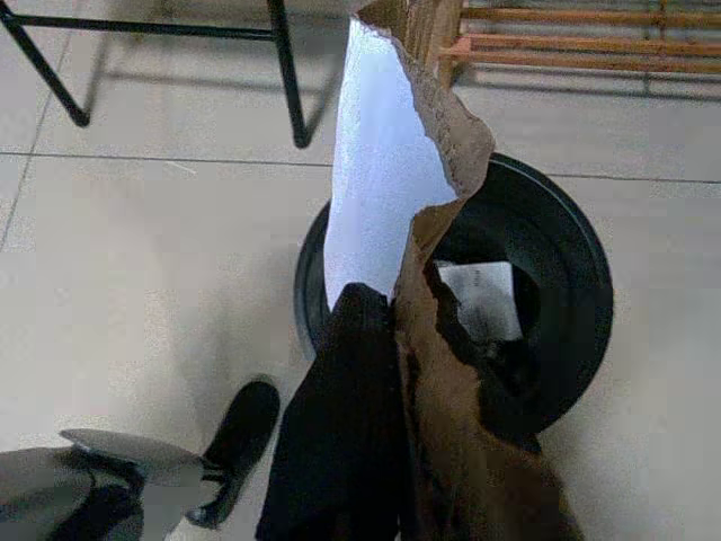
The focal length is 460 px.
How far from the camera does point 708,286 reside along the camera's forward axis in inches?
22.31

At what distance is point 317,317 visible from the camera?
15.98 inches

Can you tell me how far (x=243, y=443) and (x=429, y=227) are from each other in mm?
557

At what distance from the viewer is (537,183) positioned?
0.378 meters

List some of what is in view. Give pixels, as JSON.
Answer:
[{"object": "torn paper", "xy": [394, 203]}]

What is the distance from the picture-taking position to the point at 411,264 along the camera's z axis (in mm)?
78

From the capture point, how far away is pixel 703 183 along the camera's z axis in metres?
0.593

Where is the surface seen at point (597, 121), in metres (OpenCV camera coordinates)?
(0.330, -0.203, 0.629)

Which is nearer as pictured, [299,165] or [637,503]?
[637,503]

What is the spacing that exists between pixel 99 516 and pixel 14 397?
18.45 inches

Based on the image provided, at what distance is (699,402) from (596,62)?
456 millimetres

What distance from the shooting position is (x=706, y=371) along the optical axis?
1.807 feet

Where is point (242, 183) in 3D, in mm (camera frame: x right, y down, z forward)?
(-177, -124, 677)

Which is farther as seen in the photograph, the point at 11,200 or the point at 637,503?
the point at 11,200

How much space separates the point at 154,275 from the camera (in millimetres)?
659

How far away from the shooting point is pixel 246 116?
0.705 metres

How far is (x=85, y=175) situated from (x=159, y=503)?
56.4 cm
